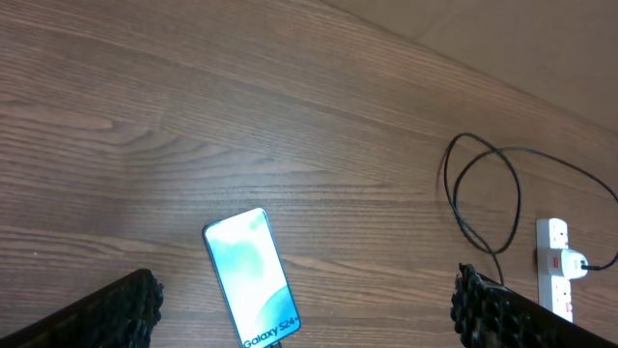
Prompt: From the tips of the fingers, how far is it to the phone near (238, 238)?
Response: 29.1 cm.

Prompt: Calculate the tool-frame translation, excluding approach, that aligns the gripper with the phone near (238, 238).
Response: Left 8.4 cm; down 15.8 cm.

